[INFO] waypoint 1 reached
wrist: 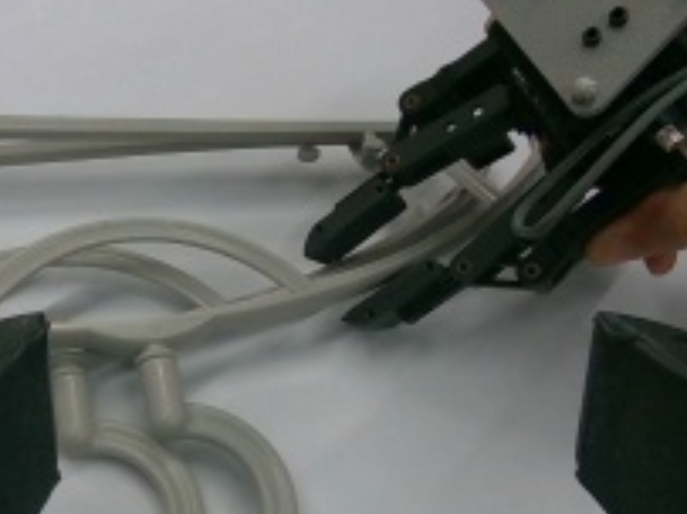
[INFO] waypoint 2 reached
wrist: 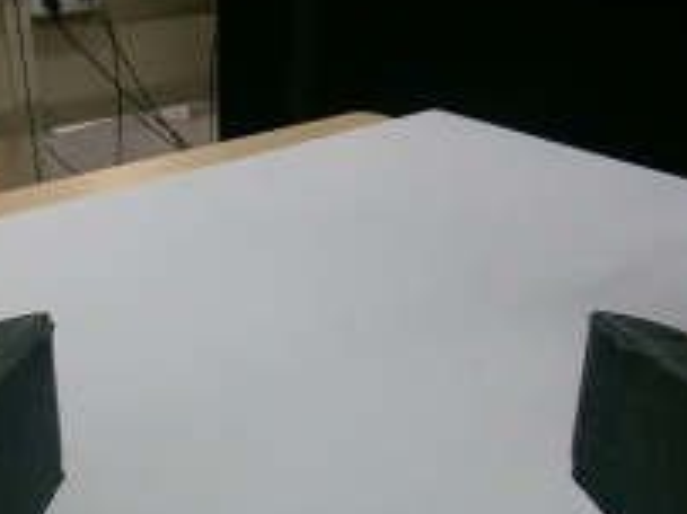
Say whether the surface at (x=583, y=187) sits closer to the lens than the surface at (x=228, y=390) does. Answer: no
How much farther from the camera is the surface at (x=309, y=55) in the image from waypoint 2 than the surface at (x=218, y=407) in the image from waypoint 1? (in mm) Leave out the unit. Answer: 1290
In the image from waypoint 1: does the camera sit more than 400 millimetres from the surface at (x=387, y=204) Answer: no
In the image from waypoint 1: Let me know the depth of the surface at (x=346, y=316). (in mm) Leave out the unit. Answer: 277
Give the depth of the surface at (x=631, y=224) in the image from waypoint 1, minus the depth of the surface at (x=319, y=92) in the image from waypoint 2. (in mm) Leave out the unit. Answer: -1301
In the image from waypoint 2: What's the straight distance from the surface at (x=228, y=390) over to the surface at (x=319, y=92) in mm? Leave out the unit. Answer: 1290
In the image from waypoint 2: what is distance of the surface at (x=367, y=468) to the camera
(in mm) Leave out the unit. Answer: 286
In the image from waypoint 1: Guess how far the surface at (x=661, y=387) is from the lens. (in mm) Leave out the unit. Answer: 89
